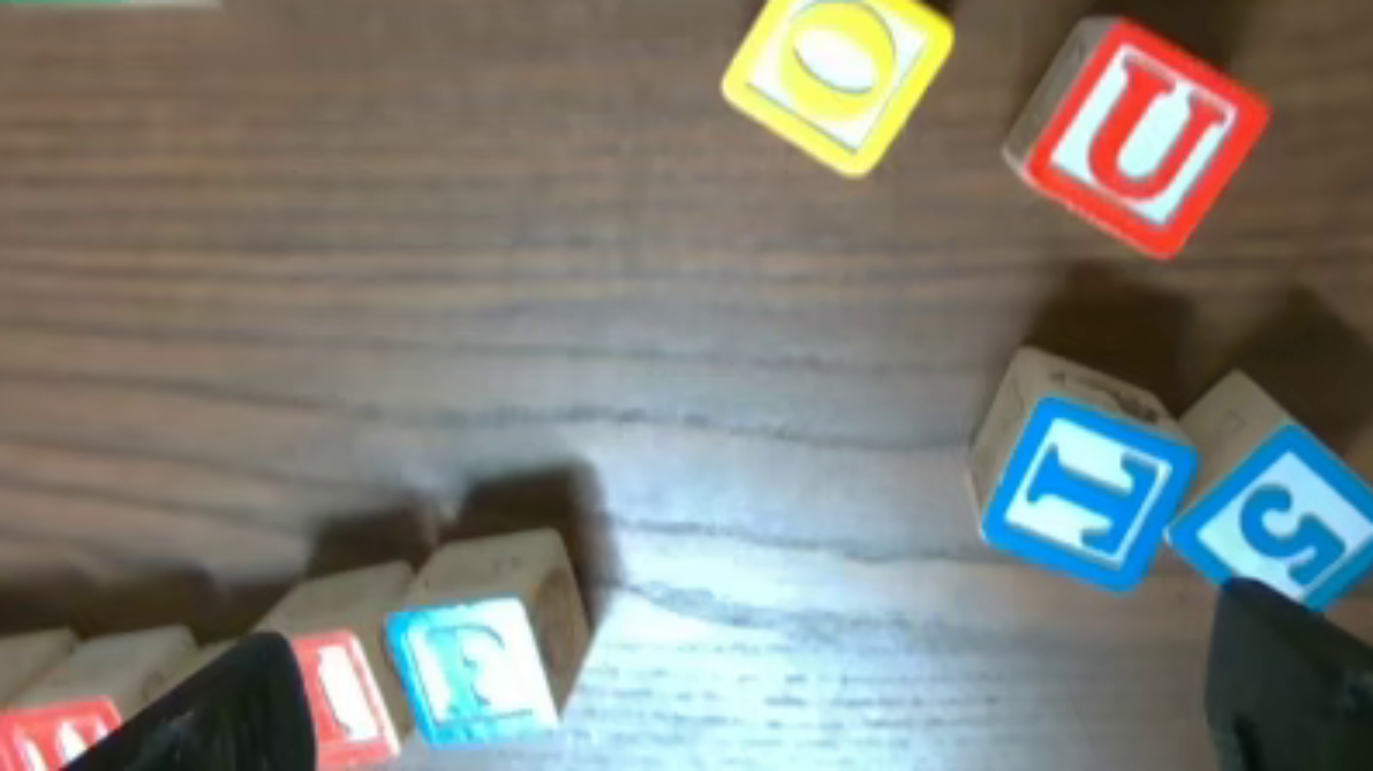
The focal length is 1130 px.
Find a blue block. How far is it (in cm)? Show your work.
Pixel: (1291, 523)
Endpoints: (1231, 475), (1346, 590)
Span in pixels = √((1346 - 1231)² + (590 - 475)²) = 163 px
Real span ≈ 3.0 cm
Distance = focal length · real span / span in pixels = 1130 · 3.0 / 163 = 20.8 cm
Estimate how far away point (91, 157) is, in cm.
24.1
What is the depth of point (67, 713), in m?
0.24
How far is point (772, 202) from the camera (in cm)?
22.5
